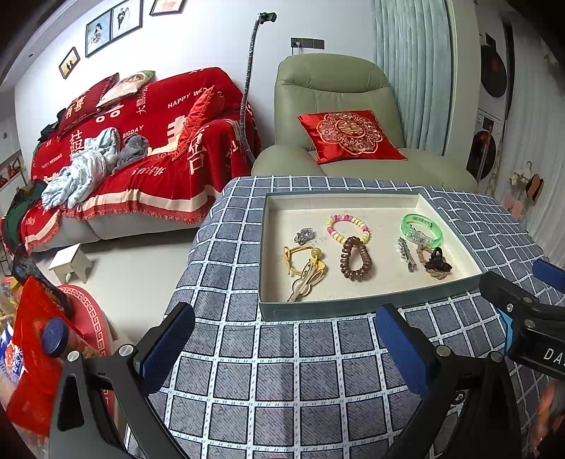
<question>What's the extra depth of the red-covered sofa at x=156, y=175 beyond the silver clip at x=405, y=254?</question>
<answer>57.6 cm</answer>
<question>Distance of the grey tray at x=353, y=309 from the lens?</question>
<answer>20.3 cm</answer>
<question>What's the depth to the spot at x=266, y=401?</question>
<answer>15.0 cm</answer>
<question>What's the camera's distance to the gold clip at x=307, y=269?</question>
<answer>25.7 cm</answer>
<question>what is distance between the gold clip at x=307, y=269 and the red-covered sofa at x=156, y=175</question>
<answer>91.0 cm</answer>
<question>Which lies at the greater depth: the spot at x=291, y=105 or the spot at x=223, y=202?</question>
<answer>the spot at x=291, y=105</answer>
<question>Checking: how far is the spot at x=305, y=210 from my camera right now?</question>
<answer>36.4 cm</answer>
<question>From the camera, how far is the spot at x=389, y=106?</question>
<answer>103.3 cm</answer>
